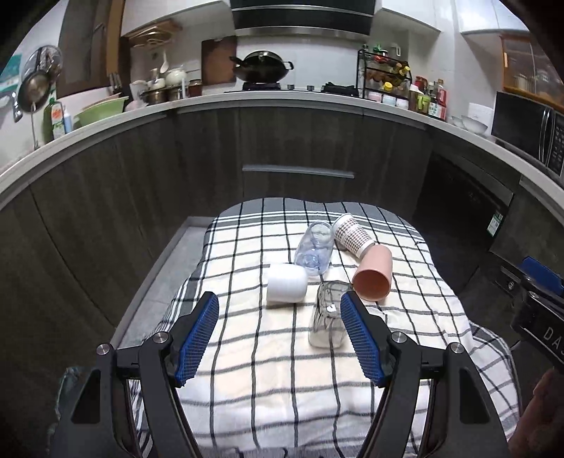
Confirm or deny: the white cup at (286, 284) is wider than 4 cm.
yes

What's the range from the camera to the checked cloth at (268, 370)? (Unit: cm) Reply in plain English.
From where the picture was taken, the checked cloth at (268, 370) is about 27.1 cm away.

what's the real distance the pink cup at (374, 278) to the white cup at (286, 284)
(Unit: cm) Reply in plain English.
As the crow flies, the pink cup at (374, 278) to the white cup at (286, 284) is 16.9 cm.

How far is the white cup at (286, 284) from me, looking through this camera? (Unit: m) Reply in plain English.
The distance from the camera to the white cup at (286, 284) is 0.337 m.

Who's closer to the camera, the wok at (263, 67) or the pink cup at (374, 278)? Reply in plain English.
In the comparison between the wok at (263, 67) and the pink cup at (374, 278), the closer to the camera is the pink cup.

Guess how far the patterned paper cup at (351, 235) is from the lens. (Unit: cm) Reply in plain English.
Looking through the camera, the patterned paper cup at (351, 235) is about 45.5 cm away.

